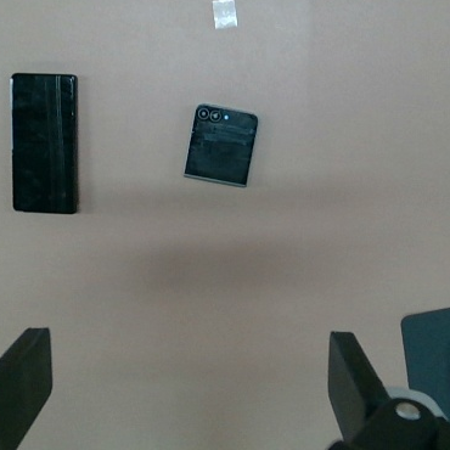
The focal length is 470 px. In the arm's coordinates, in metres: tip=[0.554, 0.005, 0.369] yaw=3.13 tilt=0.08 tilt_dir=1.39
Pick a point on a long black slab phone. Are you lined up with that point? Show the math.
Long black slab phone: at (45, 144)
Going straight down, the gripper lands at: (216, 162)
Error right in the picture ≈ -0.190 m
Error up in the picture ≈ 0.026 m
Picture right, in the arm's axes = (cos(yaw), sin(yaw)) = (cos(3.13), sin(3.13)) = (-1.000, 0.012)
Picture up, in the arm's axes = (-sin(yaw), cos(yaw)) = (-0.012, -1.000)
Move = error right × picture right + error up × picture up = -0.190 × (-1.000, 0.012) + 0.026 × (-0.012, -1.000) = (0.190, -0.028) m
New position = tip + move = (0.554, 0.005) + (0.190, -0.028) = (0.744, -0.023) m
Length of the move = √(0.190² + (-0.028)²) = 0.192 m
Lined up (within 0.02 m)? 0.192 ≥ 0.02, so no
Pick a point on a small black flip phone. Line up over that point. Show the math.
Small black flip phone: at (223, 146)
Going straight down, the gripper lands at: (216, 162)
Error right in the picture ≈ 0.007 m
Error up in the picture ≈ 0.018 m
Picture right, in the arm's axes = (cos(yaw), sin(yaw)) = (cos(3.13), sin(3.13)) = (-1.000, 0.012)
Picture up, in the arm's axes = (-sin(yaw), cos(yaw)) = (-0.012, -1.000)
Move = error right × picture right + error up × picture up = 0.007 × (-1.000, 0.012) + 0.018 × (-0.012, -1.000) = (-0.007, -0.018) m
New position = tip + move = (0.554, 0.005) + (-0.007, -0.018) = (0.547, -0.013) m
Length of the move = √((-0.007)² + (-0.018)²) = 0.019 m
Lined up before the move (within 0.02 m)? 0.019 < 0.02, so yes
